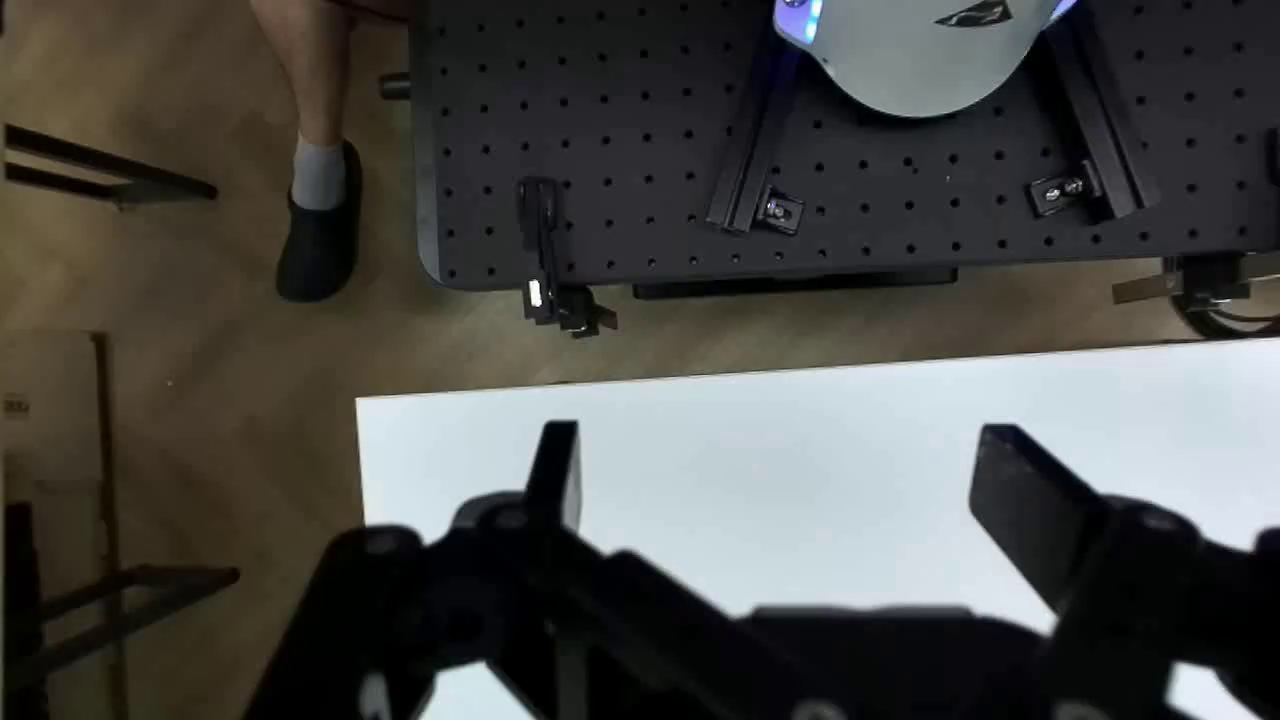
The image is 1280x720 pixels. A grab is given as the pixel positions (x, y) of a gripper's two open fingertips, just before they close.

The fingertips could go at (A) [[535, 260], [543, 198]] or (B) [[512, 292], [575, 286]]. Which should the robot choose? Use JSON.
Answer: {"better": "B", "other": "too_narrow"}

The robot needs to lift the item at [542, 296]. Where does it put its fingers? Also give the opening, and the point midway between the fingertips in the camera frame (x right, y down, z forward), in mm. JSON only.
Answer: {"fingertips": [[515, 251], [570, 247]], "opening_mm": 41, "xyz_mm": [-73, -83, 531]}

